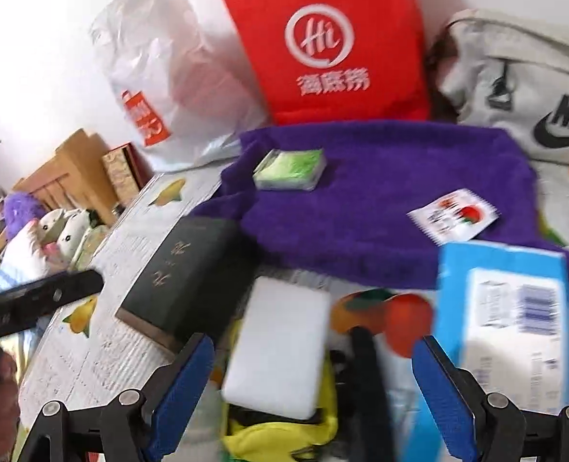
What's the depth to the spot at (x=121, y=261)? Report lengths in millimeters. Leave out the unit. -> 389
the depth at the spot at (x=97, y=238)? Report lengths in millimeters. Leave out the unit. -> 971
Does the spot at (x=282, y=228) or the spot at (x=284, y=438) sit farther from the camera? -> spot at (x=282, y=228)
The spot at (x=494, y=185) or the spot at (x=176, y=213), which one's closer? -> spot at (x=494, y=185)
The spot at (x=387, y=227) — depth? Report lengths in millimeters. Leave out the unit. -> 266
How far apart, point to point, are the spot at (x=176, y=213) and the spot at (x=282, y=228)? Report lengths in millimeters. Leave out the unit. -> 193
